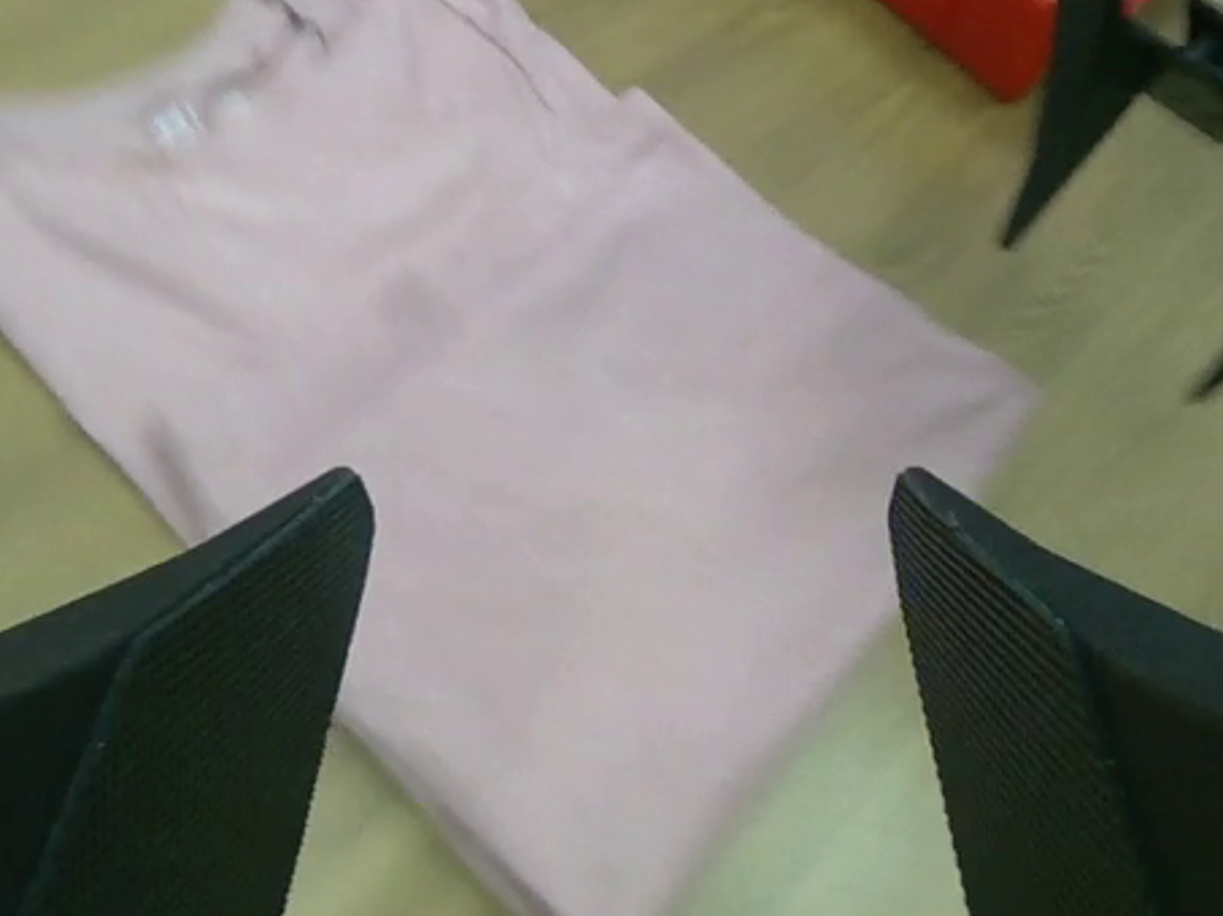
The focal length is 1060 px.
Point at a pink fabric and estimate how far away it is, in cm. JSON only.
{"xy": [387, 247], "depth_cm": 43.2}
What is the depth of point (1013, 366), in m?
0.505
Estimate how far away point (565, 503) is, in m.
0.408
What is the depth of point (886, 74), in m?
0.579
